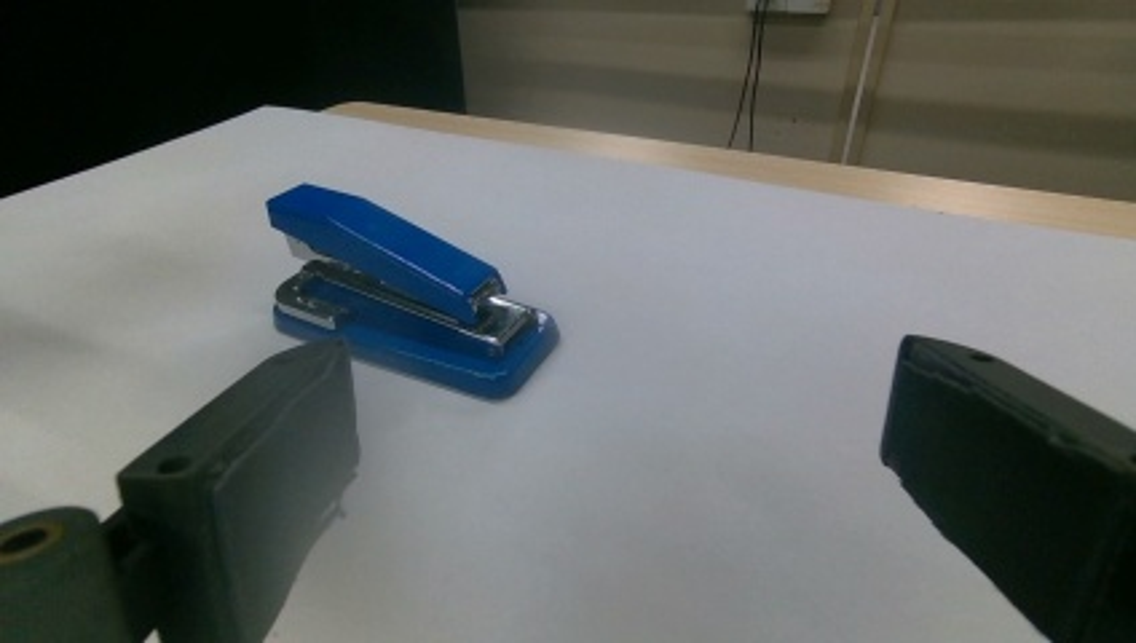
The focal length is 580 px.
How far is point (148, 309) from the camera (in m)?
0.294
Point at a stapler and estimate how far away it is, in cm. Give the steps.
Pixel: (392, 290)
Edges: (381, 361), (424, 232)
Apparent size = √((424 - 381)² + (361 - 232)²) = 136 px
Actual size ≈ 5.7 cm
Distance = focal length · actual size / apparent size = 580 · 5.7 / 136 = 24.3 cm
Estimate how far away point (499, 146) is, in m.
0.445
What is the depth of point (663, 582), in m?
0.163
